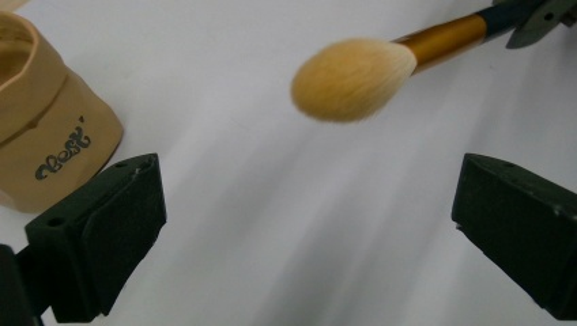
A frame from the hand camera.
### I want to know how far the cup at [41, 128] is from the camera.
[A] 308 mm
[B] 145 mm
B

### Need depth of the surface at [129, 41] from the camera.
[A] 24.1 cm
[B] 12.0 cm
A

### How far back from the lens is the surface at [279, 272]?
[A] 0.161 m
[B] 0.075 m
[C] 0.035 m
A

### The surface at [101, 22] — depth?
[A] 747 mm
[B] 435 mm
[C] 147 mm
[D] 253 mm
D

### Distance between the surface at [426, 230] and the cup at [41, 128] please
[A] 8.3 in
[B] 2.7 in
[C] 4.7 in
A

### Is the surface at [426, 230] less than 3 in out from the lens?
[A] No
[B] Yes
A

